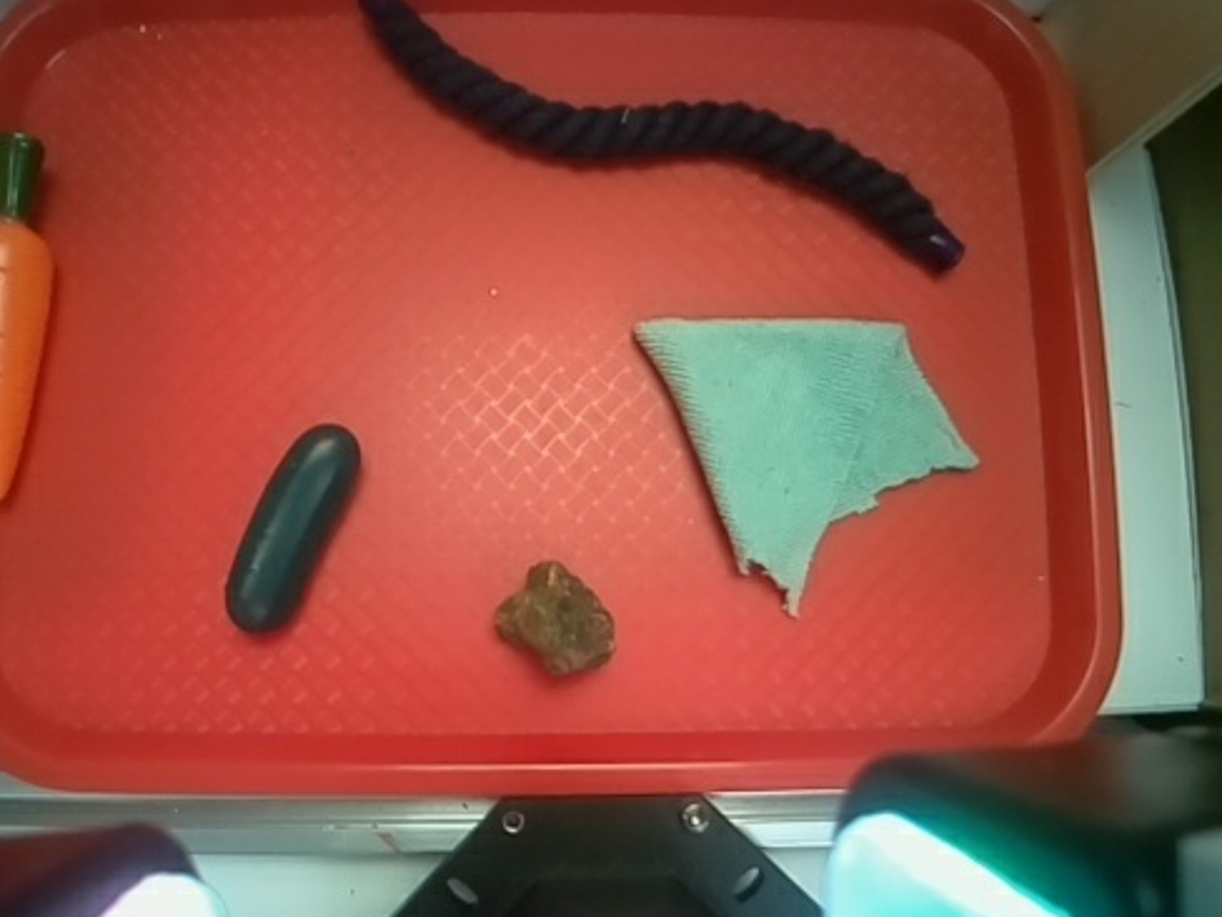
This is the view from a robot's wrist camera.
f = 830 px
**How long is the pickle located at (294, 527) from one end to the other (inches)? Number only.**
2.9

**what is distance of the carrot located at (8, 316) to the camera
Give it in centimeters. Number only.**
26.6

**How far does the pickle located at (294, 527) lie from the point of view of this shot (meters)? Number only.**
0.267

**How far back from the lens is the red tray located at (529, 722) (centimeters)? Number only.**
28.3

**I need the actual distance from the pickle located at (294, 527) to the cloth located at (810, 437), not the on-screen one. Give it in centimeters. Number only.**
17.8

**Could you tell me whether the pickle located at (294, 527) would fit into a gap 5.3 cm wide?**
Yes.

